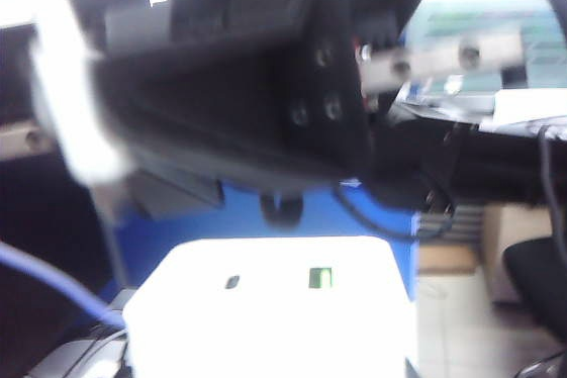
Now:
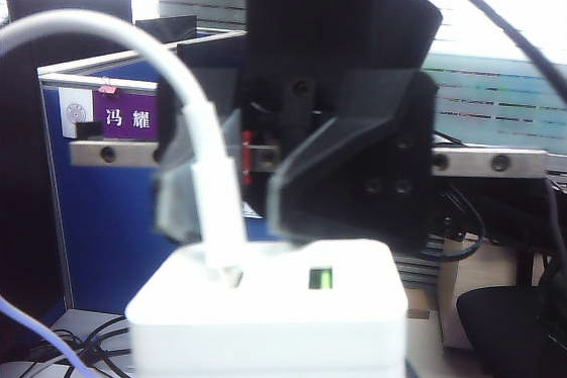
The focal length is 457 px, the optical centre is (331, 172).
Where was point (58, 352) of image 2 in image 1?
[114, 329]
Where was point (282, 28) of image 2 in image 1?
moved
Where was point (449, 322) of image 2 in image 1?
[495, 277]
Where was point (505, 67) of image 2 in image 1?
[539, 7]
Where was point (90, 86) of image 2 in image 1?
hidden
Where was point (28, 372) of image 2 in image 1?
[91, 349]
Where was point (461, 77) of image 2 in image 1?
[492, 23]
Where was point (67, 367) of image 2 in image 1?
[123, 343]
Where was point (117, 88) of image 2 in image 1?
hidden
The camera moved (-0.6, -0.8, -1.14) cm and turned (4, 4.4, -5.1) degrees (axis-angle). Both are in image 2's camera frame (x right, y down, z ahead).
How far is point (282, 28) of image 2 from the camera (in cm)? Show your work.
Same point in image 1: it moved, so can't triangulate
Estimated depth ≈ 16.7 cm
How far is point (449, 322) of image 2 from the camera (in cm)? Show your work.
Same point in image 1: (495, 277)
Lens distortion: small
With the camera's turn undone = (495, 277) rotated by (-4, -4.4, 5.1) degrees = (448, 321)
Parallax in x = 448 - 449 = -1 px, too small to triangulate
Estimated depth ≈ 211.3 cm
